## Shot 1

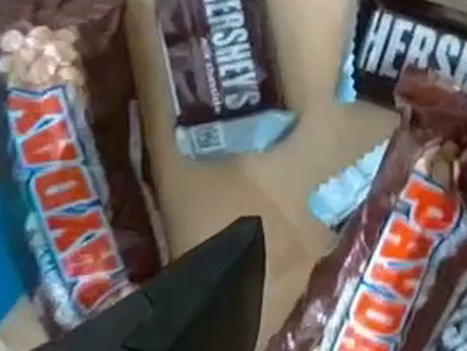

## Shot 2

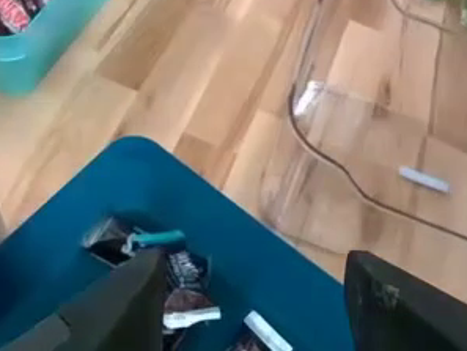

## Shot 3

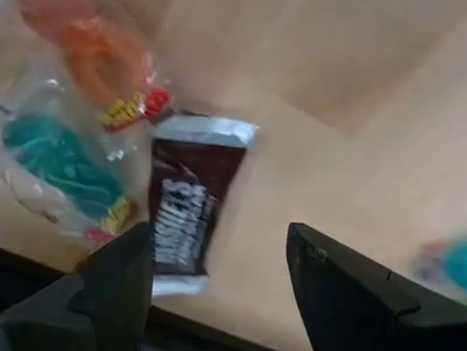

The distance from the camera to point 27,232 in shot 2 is 26 centimeters.
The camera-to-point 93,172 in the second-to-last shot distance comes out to 28 centimeters.
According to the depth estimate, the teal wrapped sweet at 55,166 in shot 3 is 11 centimeters from the camera.
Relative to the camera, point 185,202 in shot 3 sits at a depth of 13 centimeters.
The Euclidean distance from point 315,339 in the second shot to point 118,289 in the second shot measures 25 centimeters.
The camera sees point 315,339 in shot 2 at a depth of 31 centimeters.
